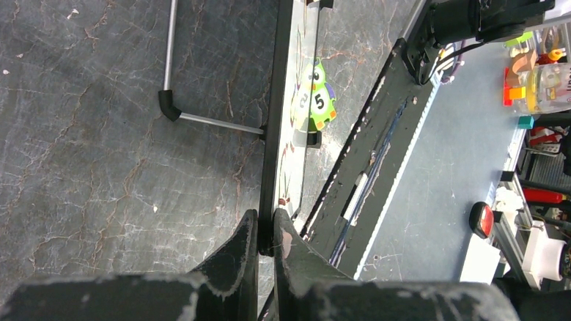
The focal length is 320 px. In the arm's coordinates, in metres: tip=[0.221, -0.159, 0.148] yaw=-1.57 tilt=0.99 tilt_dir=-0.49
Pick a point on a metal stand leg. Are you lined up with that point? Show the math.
Metal stand leg: pixel (171, 111)
Where the gripper would land if it went straight down: (167, 191)
Gap right in the image ≈ 0.002 m
Gap up in the image ≈ 0.066 m
Image right, in the arm's axes = (cos(yaw), sin(yaw)) = (cos(-1.57), sin(-1.57)) = (0.001, -1.000)
Image up, in the arm's axes = (-sin(yaw), cos(yaw)) = (1.000, 0.001)
Move = gap right × image right + gap up × image up = 0.002 × (0.001, -1.000) + 0.066 × (1.000, 0.001) = (0.066, -0.002) m
Target = tip + move = (0.221, -0.159) + (0.066, -0.002) = (0.287, -0.161) m
Distance to move = √(0.066² + (-0.002)²) = 0.066 m
Lined up (within 0.02 m)? 0.066 ≥ 0.02, so no
